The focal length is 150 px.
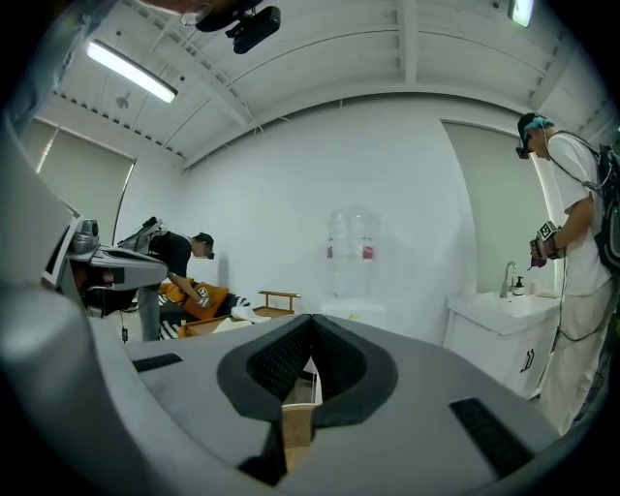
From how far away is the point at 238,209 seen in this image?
1.556 metres

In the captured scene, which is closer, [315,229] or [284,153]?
[315,229]

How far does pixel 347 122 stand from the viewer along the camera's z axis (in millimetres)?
1203

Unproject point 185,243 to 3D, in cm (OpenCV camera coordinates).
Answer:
(-113.2, 0.1, 108.4)

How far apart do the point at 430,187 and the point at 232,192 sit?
2035 millimetres

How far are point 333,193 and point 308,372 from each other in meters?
1.523

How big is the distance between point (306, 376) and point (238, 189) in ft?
6.802

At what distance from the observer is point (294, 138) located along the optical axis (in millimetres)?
1413

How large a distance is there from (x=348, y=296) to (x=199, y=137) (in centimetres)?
311.1

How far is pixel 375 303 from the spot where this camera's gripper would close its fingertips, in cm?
67.0

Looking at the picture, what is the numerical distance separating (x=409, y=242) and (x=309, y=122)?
1.601m

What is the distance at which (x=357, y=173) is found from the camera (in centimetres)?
110.0

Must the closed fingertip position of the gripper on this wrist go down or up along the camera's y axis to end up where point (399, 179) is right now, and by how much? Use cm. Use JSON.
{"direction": "up", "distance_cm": 54.1}

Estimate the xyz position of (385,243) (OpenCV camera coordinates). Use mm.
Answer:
(516, 1, 962)

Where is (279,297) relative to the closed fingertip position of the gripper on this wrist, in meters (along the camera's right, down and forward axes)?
(-0.266, 0.416, 1.097)

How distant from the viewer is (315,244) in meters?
1.158

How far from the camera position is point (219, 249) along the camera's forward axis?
1585mm

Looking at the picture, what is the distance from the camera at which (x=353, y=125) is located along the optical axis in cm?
117.4

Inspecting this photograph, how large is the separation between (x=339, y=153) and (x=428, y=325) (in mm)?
1526

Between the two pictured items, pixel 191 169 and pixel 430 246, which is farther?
pixel 191 169

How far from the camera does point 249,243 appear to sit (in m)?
1.416

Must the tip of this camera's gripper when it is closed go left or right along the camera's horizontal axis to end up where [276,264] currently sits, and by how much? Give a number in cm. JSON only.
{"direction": "left", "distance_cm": 29.8}

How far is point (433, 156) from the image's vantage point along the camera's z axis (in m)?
0.875

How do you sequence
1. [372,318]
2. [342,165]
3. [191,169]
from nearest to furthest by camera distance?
[372,318] < [342,165] < [191,169]

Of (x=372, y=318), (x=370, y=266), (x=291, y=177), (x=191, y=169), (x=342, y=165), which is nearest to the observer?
(x=372, y=318)

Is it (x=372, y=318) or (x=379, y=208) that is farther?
(x=379, y=208)

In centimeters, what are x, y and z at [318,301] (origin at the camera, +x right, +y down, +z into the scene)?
(5.4, 44.7, 107.8)
